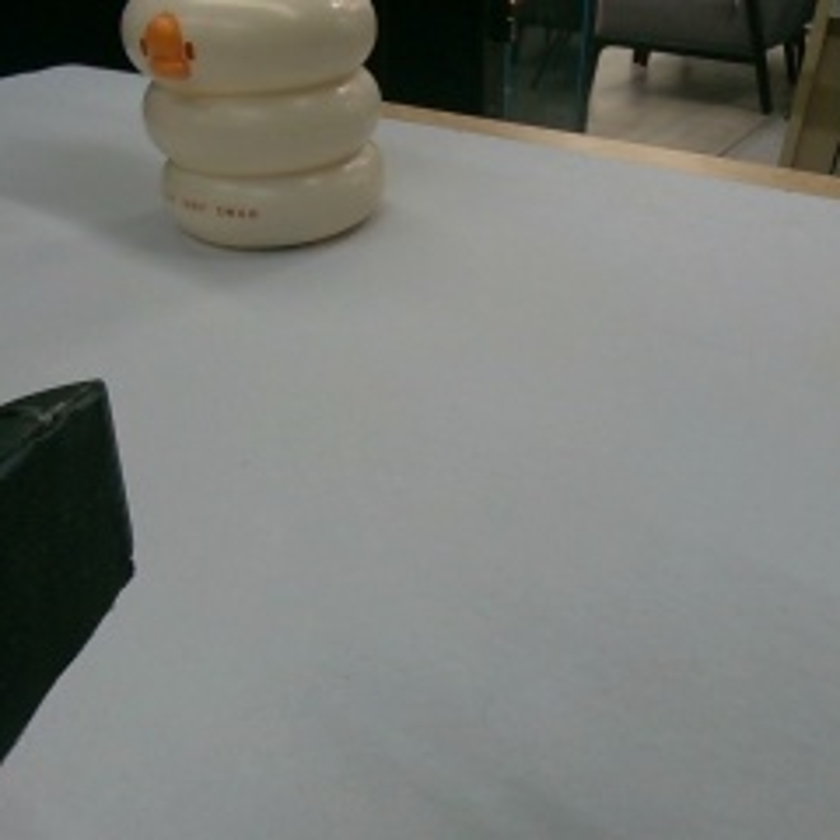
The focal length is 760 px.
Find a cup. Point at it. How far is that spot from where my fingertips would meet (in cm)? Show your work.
Where the fingertips would meet: pixel (507, 463), depth ≈ 11.2 cm
Cup: pixel (257, 120), depth ≈ 30.0 cm
Ahead = object depth − fingertip depth = 30.0 − 11.2 = 18.8 cm
Right of the fingertips ≈ -8.4 cm
Down from the fingertips ≈ -12.5 cm
Distance = √(ahead² + right² + down²) = √(18.8² + (-8.4)² + (-12.5)²) = 24.1 cm
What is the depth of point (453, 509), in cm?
20.3
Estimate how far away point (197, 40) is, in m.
0.281
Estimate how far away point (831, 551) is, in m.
0.188
